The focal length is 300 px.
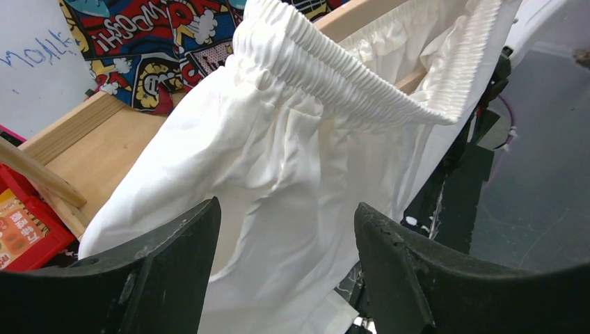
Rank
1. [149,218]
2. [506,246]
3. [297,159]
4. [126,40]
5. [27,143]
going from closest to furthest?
[149,218] < [297,159] < [506,246] < [27,143] < [126,40]

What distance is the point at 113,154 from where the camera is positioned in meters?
0.523

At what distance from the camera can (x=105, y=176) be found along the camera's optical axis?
501mm

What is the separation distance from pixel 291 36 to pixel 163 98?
0.495 metres

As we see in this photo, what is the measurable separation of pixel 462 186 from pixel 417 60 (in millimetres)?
314

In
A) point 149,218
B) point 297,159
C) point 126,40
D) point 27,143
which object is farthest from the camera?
point 126,40

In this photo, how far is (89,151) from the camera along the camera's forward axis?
52.8 cm

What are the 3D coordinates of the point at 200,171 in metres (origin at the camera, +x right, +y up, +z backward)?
(-0.038, -0.001, -0.128)

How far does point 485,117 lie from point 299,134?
0.529 m

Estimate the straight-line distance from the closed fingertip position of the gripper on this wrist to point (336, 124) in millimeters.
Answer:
60

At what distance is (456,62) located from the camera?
8.69 inches

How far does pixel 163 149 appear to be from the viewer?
12.9 cm

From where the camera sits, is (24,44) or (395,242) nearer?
(395,242)

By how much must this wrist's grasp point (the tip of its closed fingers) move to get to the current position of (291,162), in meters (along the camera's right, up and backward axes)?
(0.003, 0.022, -0.002)

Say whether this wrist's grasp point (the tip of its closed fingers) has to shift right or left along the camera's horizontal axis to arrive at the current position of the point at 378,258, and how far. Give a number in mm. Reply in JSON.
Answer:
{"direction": "right", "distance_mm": 34}

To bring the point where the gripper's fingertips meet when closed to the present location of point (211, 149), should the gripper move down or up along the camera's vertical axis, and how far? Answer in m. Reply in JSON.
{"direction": "up", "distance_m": 0.026}

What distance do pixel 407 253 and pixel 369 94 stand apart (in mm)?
104

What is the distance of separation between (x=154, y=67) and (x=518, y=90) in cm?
70.3

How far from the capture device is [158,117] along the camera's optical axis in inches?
22.15

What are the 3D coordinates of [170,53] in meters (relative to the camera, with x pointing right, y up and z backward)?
(-0.227, 0.223, -0.570)

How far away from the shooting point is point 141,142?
0.535 meters

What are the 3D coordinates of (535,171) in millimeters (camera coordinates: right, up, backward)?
(400, -2, -482)

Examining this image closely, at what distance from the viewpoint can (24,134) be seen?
0.509m

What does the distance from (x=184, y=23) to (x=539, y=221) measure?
618 millimetres

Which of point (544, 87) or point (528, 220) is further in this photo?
point (544, 87)

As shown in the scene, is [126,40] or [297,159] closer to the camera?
[297,159]

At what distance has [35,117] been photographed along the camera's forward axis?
51.7cm
